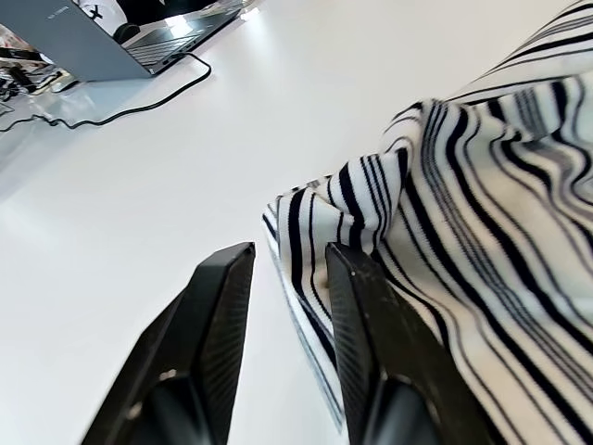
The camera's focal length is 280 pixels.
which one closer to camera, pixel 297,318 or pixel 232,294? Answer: pixel 232,294
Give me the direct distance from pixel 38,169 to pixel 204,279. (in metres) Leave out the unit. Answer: 0.478
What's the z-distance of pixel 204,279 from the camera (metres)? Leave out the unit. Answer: 0.071
